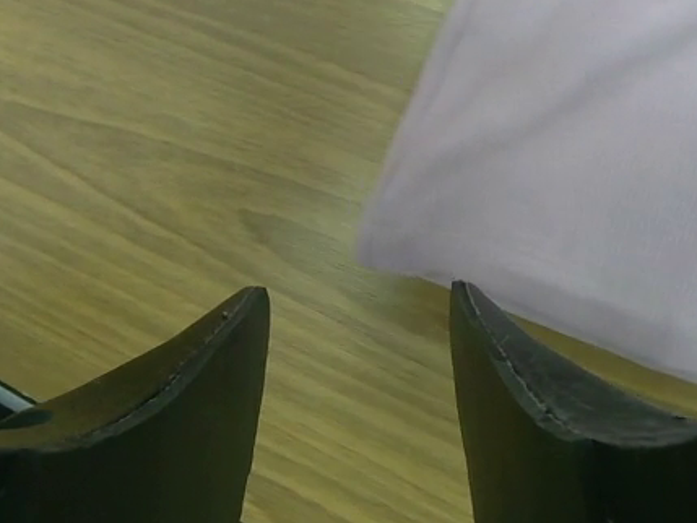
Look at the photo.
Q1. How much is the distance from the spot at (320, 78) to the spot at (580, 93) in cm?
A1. 7.6 cm

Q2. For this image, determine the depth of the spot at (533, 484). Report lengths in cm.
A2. 7.0 cm

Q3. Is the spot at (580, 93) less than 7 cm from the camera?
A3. No

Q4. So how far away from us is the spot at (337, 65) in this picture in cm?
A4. 19.1 cm

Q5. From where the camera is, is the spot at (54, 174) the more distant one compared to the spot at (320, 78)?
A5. Yes

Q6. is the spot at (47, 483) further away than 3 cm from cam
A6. Yes

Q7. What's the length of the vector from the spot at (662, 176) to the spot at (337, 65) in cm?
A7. 9.8 cm

